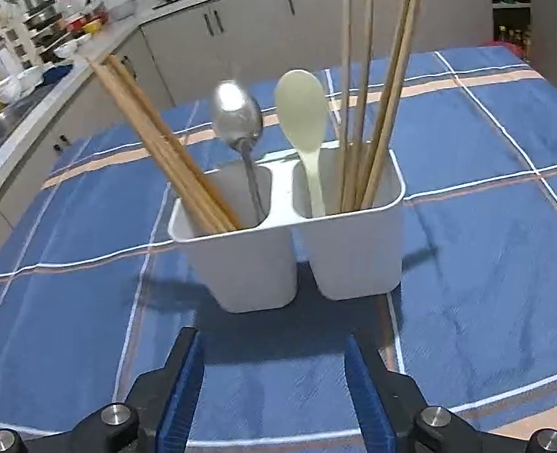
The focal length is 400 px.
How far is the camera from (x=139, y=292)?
357 mm

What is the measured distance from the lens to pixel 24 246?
47.0 cm

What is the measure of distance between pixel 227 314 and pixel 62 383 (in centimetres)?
16.5

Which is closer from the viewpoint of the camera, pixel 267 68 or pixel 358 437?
pixel 358 437

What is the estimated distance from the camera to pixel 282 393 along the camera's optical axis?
0.256m

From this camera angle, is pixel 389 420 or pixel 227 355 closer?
pixel 389 420

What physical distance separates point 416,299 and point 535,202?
0.516ft

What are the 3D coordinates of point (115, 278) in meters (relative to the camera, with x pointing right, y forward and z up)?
(-0.165, 0.379, -0.052)

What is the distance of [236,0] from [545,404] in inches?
83.25

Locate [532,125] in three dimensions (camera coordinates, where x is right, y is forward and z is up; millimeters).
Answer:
(298, 390, 120)

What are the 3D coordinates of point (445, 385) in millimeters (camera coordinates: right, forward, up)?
(109, 229, -103)

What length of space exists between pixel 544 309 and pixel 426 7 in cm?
213.1

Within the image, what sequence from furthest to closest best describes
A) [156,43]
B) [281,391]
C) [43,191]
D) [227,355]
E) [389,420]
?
[156,43], [43,191], [227,355], [281,391], [389,420]

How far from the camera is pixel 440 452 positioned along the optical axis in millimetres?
64

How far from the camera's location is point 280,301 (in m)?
0.300

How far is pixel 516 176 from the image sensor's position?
341 mm

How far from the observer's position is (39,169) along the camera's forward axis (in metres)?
1.001

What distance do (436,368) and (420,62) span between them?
1.572ft

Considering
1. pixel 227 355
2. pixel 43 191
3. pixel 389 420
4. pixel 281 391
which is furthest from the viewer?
pixel 43 191

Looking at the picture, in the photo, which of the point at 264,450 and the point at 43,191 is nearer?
the point at 264,450

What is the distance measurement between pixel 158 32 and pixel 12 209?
4.773 ft

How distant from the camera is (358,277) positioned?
275mm

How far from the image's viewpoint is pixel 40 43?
1.601 meters
